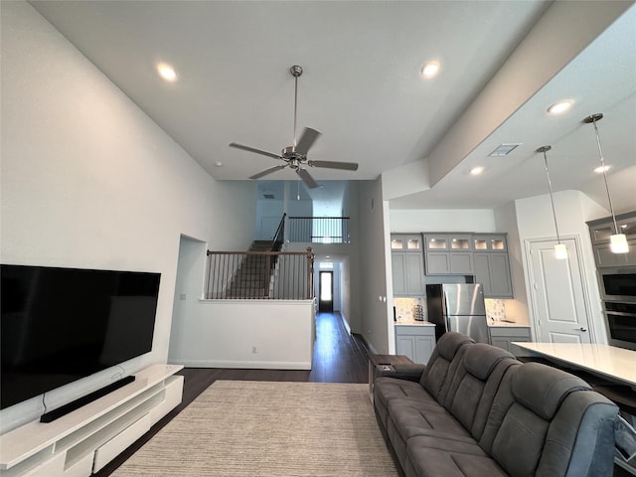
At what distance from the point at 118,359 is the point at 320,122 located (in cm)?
366

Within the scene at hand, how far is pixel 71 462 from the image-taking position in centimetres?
187

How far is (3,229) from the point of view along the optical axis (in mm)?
1815

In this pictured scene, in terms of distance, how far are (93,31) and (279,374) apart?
489 centimetres

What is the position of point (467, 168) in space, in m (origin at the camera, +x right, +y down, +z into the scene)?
(2.17, -1.02, 3.59)

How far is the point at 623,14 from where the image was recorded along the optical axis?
1475 mm

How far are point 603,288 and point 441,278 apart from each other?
2351mm

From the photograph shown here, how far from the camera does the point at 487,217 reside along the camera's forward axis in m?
5.57

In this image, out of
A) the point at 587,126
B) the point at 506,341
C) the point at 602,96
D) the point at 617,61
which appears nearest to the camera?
the point at 617,61

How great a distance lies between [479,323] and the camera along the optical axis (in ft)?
14.8

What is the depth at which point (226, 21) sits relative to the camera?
204cm

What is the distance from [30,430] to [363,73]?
4074mm

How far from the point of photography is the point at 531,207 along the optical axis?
4.84 meters

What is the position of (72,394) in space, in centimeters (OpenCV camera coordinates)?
(-228, 144, 230)

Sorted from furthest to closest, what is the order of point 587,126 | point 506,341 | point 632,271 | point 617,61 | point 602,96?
point 506,341 > point 632,271 > point 587,126 > point 602,96 > point 617,61

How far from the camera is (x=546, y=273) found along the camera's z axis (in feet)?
15.0

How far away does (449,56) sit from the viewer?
7.64 ft

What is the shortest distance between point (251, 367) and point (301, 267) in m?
4.33

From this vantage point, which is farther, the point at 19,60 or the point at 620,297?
the point at 620,297

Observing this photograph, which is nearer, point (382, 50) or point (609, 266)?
point (382, 50)

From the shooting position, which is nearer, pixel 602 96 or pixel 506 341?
pixel 602 96

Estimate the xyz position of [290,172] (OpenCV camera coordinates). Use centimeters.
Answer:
(-52, -125, 469)

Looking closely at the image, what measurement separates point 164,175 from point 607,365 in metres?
5.51
